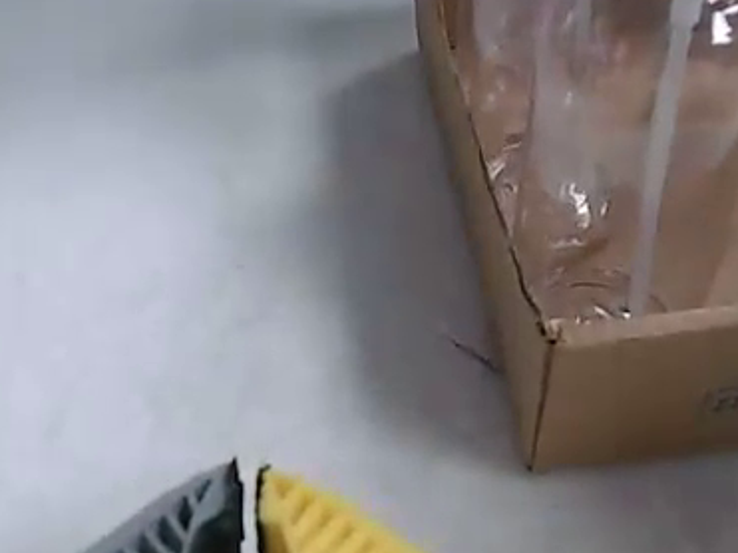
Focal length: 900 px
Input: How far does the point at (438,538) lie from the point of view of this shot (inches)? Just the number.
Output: 7.6
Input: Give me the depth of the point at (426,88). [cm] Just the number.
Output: 28.3
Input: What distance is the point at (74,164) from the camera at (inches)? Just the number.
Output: 10.7
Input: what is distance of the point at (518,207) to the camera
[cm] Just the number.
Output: 24.0
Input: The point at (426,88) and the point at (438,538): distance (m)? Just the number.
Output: 0.146
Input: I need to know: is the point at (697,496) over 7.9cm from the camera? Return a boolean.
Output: true
